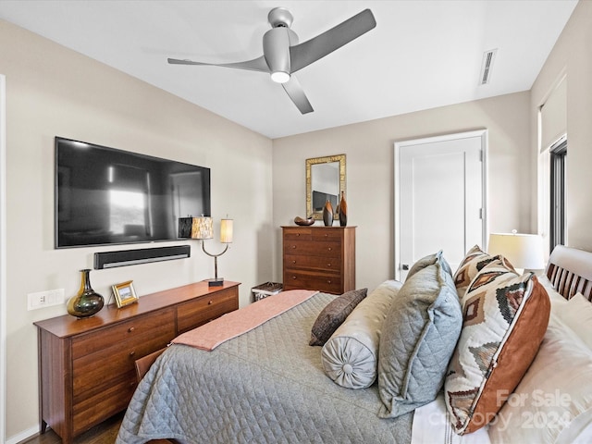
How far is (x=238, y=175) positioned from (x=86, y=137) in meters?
1.74

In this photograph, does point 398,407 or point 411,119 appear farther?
point 411,119

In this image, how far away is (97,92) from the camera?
2.25m

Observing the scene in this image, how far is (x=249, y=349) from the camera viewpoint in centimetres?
145

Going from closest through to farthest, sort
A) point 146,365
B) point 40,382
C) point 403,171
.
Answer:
1. point 146,365
2. point 40,382
3. point 403,171

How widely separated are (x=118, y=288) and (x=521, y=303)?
2528 mm

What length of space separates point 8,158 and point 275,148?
3.04 meters

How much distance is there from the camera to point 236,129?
12.0 feet

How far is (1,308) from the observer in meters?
1.74

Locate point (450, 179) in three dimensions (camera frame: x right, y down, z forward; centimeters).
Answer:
(172, -47, 310)

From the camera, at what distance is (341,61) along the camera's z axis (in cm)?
226

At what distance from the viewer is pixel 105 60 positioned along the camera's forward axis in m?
2.25

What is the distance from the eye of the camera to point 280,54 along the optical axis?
5.37 feet

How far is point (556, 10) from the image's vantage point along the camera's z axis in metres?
1.72

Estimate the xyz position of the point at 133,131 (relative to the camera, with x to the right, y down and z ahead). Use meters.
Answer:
(-1.46, -0.81, 2.51)

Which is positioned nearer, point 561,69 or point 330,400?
point 330,400

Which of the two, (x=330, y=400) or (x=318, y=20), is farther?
(x=318, y=20)

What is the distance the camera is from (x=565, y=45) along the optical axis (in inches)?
72.2

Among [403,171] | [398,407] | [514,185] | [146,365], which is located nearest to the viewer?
[398,407]

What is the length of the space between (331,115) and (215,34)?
1783 mm

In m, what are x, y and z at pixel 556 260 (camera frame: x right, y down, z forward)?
(1.50, 0.22, 1.61)

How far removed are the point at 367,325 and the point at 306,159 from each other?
305 centimetres

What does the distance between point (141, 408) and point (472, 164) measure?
138 inches
